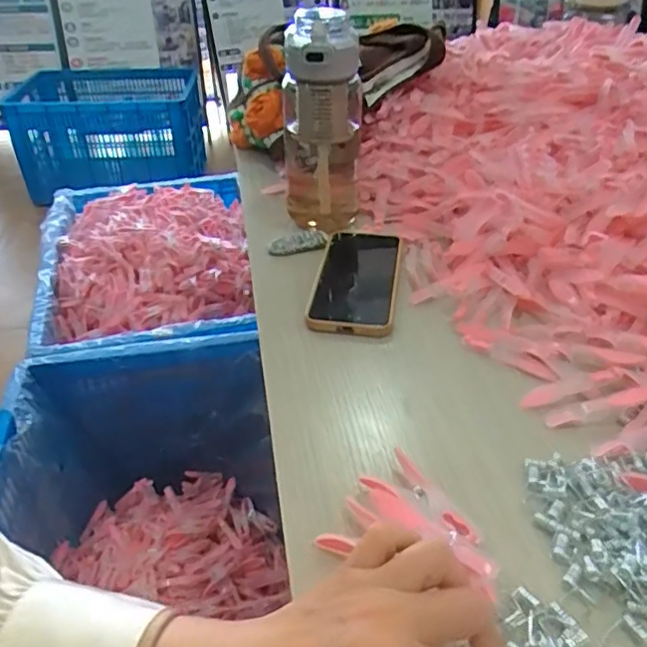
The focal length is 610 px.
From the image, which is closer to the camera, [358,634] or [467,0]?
[358,634]

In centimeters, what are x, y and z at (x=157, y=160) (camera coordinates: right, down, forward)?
(-65.4, -64.2, 238.8)

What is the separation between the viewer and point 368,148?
731 millimetres

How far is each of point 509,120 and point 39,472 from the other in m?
0.83

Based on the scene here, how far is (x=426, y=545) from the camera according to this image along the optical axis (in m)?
0.29

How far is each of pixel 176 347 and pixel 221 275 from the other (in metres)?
0.24

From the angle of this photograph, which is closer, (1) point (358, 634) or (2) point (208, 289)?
(1) point (358, 634)

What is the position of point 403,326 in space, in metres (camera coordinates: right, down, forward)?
(0.069, 0.003, 0.521)

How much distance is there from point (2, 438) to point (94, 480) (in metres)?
0.20

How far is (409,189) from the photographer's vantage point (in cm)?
68.1

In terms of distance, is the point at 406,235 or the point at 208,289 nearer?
the point at 406,235

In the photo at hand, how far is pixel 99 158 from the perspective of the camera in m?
2.33

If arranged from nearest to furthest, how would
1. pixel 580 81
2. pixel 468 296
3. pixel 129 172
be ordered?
pixel 468 296 → pixel 580 81 → pixel 129 172

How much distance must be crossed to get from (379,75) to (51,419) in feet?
2.35

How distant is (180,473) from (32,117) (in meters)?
1.59

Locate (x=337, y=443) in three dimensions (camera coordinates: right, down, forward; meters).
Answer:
(0.010, 0.086, 0.432)

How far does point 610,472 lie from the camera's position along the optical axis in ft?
1.25

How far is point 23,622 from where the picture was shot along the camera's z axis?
28.9cm

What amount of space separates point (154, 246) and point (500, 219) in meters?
0.81

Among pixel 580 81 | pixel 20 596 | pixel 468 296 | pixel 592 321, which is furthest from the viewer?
pixel 580 81

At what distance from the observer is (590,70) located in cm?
73.9

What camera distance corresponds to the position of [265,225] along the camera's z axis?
2.207ft

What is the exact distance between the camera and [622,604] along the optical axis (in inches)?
12.92
